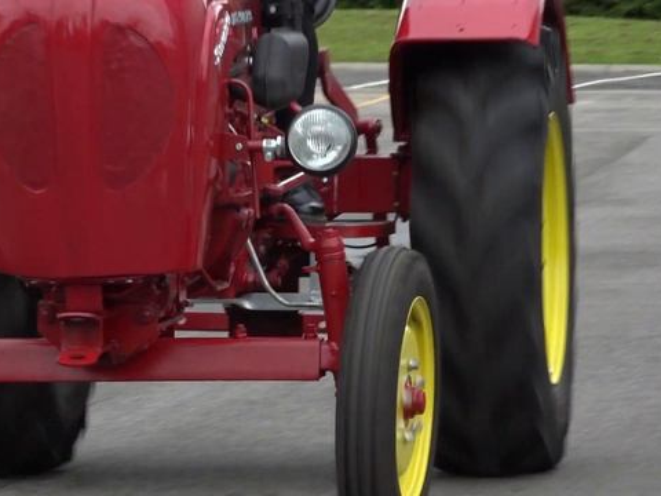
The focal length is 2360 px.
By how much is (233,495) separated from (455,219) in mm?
1024

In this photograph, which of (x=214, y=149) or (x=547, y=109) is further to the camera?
(x=547, y=109)

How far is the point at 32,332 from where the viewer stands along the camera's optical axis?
6.62 meters

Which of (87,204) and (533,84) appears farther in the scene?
(533,84)

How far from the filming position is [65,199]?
554 cm

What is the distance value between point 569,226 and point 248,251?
1.75 m

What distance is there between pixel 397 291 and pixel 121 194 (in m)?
0.75

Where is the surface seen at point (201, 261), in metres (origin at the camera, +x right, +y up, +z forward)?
(-0.31, -0.03, 5.77)

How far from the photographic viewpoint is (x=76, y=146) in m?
5.51

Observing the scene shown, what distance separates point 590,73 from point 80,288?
27.3 m

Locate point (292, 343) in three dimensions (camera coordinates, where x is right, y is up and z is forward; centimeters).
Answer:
(-9, -24, 589)

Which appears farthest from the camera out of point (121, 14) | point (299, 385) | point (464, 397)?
point (299, 385)

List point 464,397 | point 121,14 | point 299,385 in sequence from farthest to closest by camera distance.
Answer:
point 299,385, point 464,397, point 121,14

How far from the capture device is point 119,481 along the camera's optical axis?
279 inches

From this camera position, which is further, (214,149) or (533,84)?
(533,84)

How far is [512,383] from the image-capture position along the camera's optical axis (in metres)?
6.73

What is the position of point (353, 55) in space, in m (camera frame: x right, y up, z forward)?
(0.34, 2.89, 35.54)

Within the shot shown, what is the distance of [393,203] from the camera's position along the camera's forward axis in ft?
25.4

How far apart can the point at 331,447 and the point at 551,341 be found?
80cm

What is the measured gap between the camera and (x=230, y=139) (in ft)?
19.6

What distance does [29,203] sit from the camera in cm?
558

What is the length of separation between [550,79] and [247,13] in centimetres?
109

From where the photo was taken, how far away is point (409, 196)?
7250 millimetres
